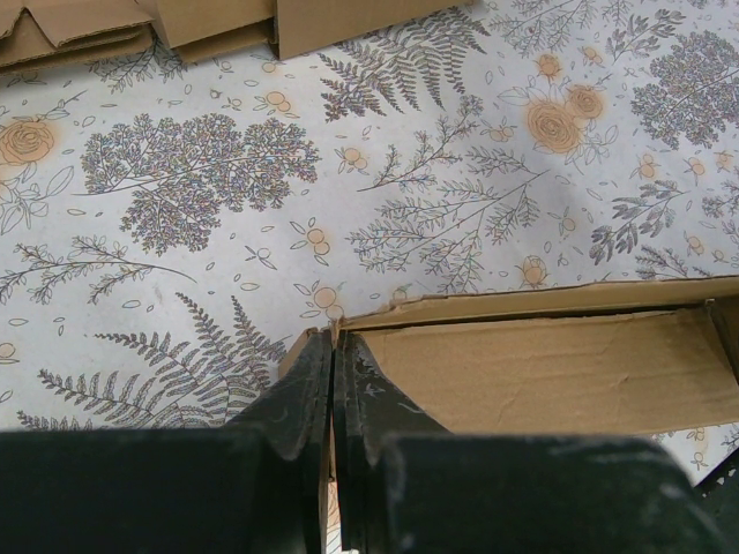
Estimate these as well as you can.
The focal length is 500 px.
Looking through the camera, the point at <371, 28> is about 0.33 m away.
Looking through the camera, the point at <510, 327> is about 0.19 m away.
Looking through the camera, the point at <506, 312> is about 0.19 m away.
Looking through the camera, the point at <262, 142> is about 0.30 m away.
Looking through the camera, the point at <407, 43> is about 0.35 m away.
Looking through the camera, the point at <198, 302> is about 0.25 m away.
